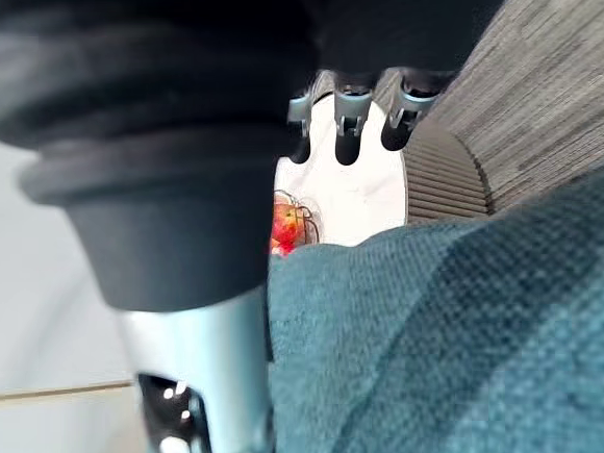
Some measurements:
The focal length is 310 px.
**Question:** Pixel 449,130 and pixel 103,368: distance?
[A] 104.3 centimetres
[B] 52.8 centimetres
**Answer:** A

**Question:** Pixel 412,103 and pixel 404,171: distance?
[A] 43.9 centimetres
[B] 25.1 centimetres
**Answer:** A

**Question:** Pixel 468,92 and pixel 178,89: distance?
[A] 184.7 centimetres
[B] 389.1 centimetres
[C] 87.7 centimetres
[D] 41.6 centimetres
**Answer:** C

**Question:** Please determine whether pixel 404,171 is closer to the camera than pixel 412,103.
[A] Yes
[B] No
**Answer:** B

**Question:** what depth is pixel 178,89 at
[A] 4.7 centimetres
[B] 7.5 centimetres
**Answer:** A

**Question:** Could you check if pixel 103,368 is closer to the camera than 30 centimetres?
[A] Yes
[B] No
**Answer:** B

